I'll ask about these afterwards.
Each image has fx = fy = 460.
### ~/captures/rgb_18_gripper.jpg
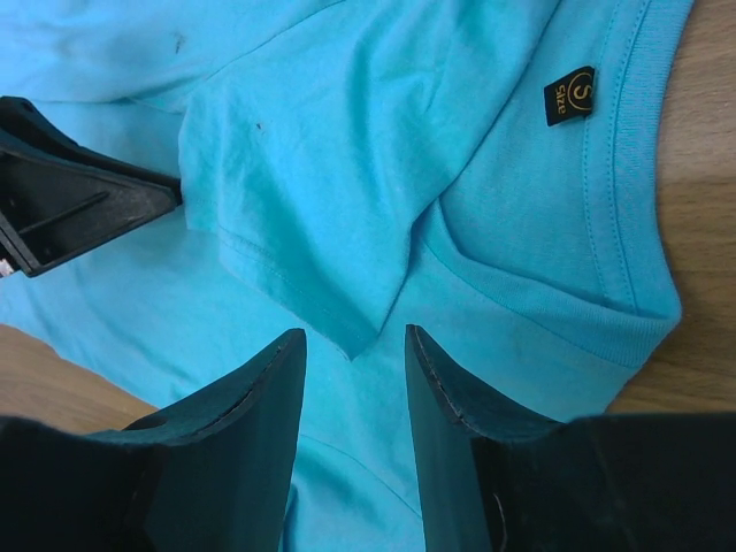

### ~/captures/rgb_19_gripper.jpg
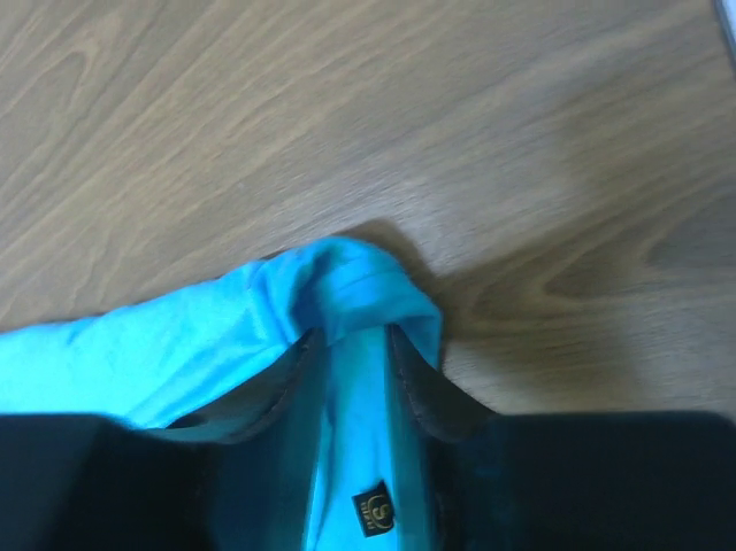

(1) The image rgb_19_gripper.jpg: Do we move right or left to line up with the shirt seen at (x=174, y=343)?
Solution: left
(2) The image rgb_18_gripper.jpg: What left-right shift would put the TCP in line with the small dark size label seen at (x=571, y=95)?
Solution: About 8 centimeters to the right, I think.
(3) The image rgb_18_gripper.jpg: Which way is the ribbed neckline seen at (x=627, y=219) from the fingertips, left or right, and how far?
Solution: Probably 9 centimeters to the right.
